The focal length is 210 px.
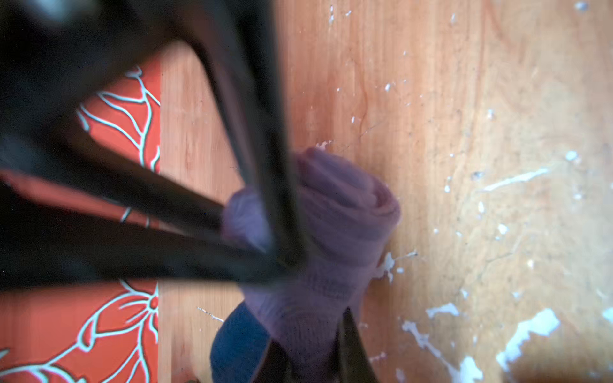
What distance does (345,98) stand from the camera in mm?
145

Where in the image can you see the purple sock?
[345,212]

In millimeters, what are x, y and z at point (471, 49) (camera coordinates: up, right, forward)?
(59, 75, 100)

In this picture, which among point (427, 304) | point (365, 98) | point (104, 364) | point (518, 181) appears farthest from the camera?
point (104, 364)

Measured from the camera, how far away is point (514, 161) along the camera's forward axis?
0.296 ft

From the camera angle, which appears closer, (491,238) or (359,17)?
(491,238)

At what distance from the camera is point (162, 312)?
419 mm

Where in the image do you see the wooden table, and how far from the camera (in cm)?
[465,132], 10.2 cm

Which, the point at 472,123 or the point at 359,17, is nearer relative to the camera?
the point at 472,123

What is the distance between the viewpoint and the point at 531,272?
87 millimetres

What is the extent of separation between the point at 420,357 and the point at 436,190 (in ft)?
0.275

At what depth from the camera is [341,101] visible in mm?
147

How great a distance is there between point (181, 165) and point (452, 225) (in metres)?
0.380

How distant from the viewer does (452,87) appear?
105 millimetres

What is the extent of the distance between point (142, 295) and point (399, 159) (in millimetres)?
563

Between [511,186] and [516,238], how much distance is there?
0.067 feet

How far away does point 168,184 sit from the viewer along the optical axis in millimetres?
62

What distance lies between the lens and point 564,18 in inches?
3.19

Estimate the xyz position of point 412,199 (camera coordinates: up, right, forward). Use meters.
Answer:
(-0.008, 0.055, 0.117)
